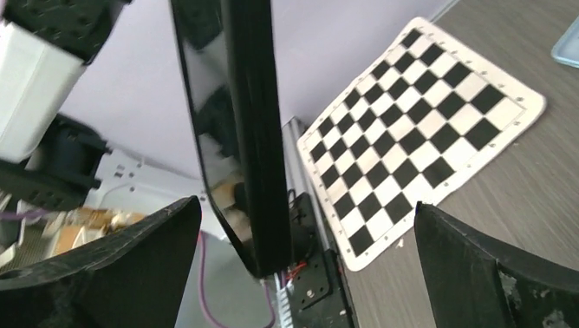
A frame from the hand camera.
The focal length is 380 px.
Prompt: At what distance from the camera does the spot at <181, 169> appear?
[A] 256.5 cm [B] 125.9 cm [C] 88.2 cm [D] 179.7 cm
Response: [C]

Prompt: Where along the depth axis is the spot at <514, 45>, counting from the camera?
[A] 48.8 cm [B] 25.7 cm
Response: [A]

Prompt: Let me know the depth of the spot at <484, 130>.
[A] 46.8 cm [B] 97.8 cm
Response: [A]

Prompt: I want to know how far the spot at <108, 201> is from the camera.
[A] 8.6 cm [B] 25.9 cm [C] 15.0 cm [D] 44.8 cm
Response: [D]

Prompt: Work out how far the spot at <360, 13> is from the camera's viewpoint.
[A] 136.7 cm [B] 68.9 cm [C] 34.7 cm
Response: [B]

Prompt: For this photo, is the spot at <316, 35> or the spot at <468, 165> closer to the camera?
[A] the spot at <316, 35> [B] the spot at <468, 165>
Response: [B]

Prompt: Calculate the distance from the spot at <360, 13> to the spot at <181, 169>.
[A] 51.7 cm [B] 80.2 cm
Response: [A]

